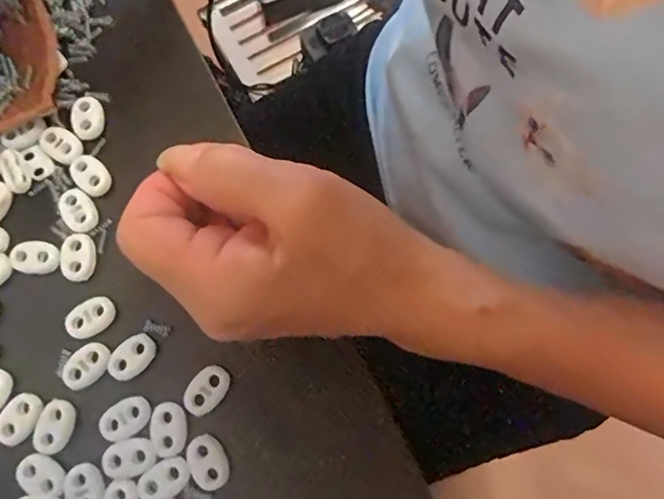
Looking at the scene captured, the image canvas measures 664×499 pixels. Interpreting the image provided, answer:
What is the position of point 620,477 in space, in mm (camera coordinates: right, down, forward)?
(569, 448, 1019)

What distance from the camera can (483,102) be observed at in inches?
10.10

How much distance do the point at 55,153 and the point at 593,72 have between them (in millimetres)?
241

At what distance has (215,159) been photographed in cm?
17.5

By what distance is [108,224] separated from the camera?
0.820 ft

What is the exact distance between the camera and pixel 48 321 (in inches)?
9.41

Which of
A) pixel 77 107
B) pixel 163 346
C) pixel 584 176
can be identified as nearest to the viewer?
pixel 584 176

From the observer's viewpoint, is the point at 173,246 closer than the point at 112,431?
Yes

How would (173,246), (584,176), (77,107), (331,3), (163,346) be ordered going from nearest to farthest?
(173,246)
(584,176)
(163,346)
(77,107)
(331,3)

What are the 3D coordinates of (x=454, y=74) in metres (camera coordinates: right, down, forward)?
(0.065, -0.092, 0.272)

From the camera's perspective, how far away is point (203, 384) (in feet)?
0.750

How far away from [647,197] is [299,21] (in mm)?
689

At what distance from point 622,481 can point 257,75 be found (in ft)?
3.312

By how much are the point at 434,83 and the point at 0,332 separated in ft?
0.868

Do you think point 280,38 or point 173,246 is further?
point 280,38

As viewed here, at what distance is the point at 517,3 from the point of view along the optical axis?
201 mm

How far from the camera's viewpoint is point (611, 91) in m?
0.180

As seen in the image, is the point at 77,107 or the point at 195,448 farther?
the point at 77,107

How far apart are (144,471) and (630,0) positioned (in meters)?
0.255

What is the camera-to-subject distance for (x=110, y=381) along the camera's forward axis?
0.757 ft

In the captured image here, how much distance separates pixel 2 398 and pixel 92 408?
4.1cm

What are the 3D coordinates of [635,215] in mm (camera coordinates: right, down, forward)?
(116, -13, 197)

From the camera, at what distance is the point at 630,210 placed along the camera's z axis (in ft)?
0.648
